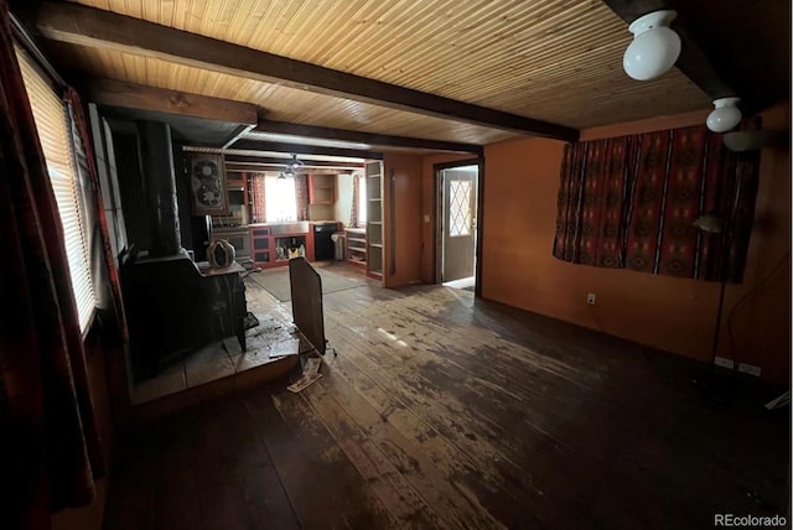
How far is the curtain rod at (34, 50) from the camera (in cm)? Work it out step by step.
Opposite edges: (8, 16), (63, 90)
Real size ≈ 34.7 cm
Apparent size = √((63 - 8)² + (90 - 16)²) = 92 px
Focal length ≈ 340 px
Distance from the camera = focal length × real size / apparent size = 340 × 34.7 / 92 = 128.2 cm
